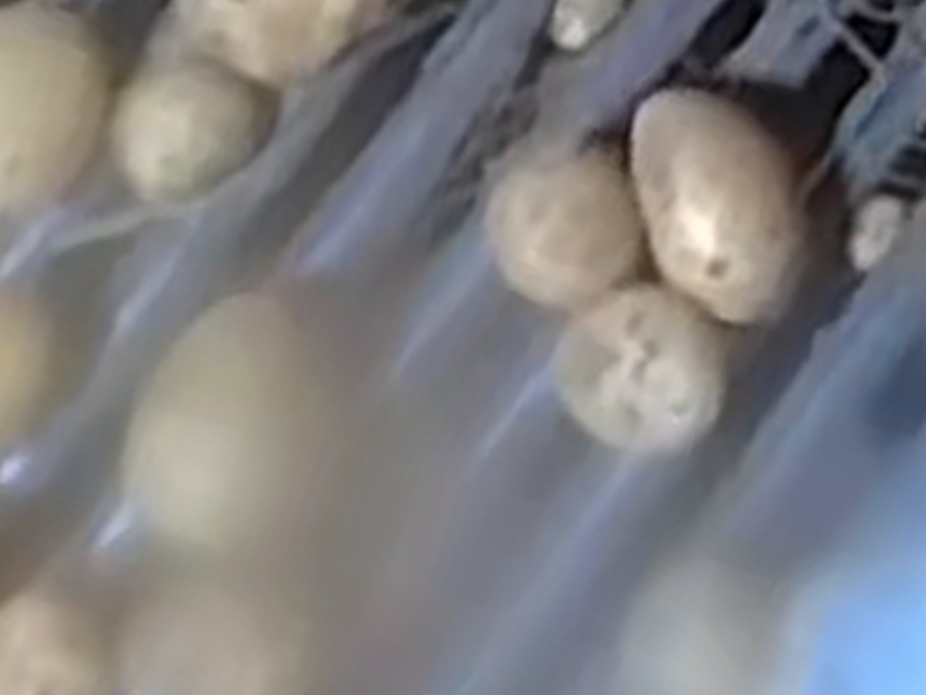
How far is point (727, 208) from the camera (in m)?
0.530
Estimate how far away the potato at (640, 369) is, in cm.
54.1
